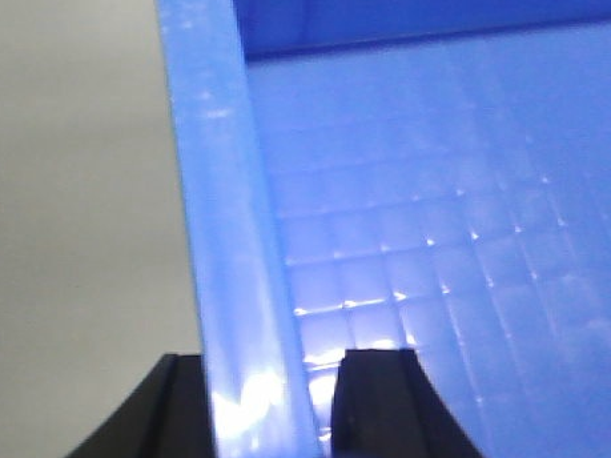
Let me know the depth of the spot at pixel (277, 332). I need it in m. Answer in a sentence.
Answer: Measured from the camera, the spot at pixel (277, 332) is 0.120 metres away.
Please report the distance between the lens and the blue bin @ (218, 155). I need it in m. Answer in a sentence.
Answer: The z-distance from the camera to the blue bin @ (218, 155) is 0.128 metres.
For the log: distance between the spot at pixel (364, 397) and the blue bin @ (218, 155), in m? Answer in a sentence.
Answer: The straight-line distance between the spot at pixel (364, 397) and the blue bin @ (218, 155) is 0.055 metres.
How far off is the spot at pixel (200, 390) from the spot at pixel (210, 248), in m? Answer in a sentence.
Answer: The 3D distance between the spot at pixel (210, 248) and the spot at pixel (200, 390) comes to 0.028 metres.
What depth does the camera see the spot at pixel (278, 180) at, in m? Answer in a sentence.
Answer: The spot at pixel (278, 180) sits 0.309 metres from the camera.
